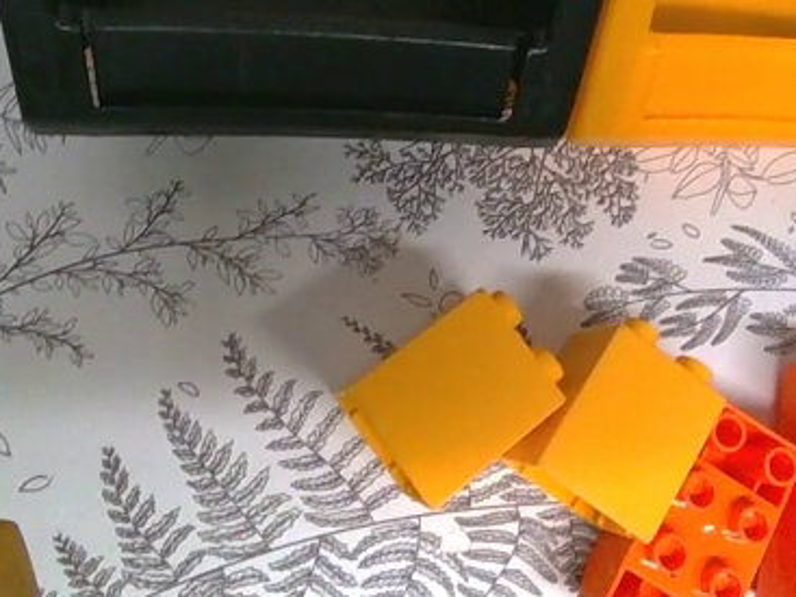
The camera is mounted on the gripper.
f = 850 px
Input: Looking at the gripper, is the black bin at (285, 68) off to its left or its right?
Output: Left.
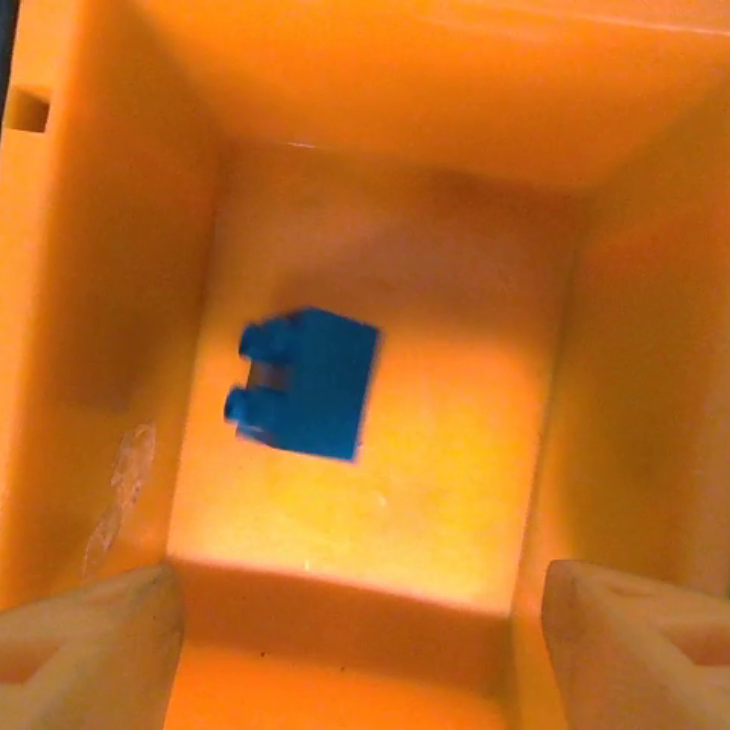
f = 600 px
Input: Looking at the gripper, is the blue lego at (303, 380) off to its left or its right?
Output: Left.
